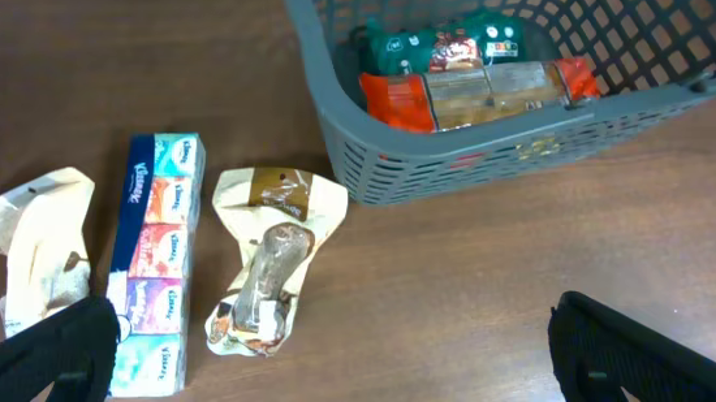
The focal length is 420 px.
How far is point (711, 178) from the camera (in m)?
0.59
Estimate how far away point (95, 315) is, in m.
0.09
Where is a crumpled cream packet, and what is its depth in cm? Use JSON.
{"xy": [34, 246], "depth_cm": 41.8}
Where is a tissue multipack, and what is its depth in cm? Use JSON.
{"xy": [158, 259], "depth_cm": 42.2}
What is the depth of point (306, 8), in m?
0.28
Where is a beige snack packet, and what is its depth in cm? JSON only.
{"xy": [268, 259], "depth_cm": 44.7}
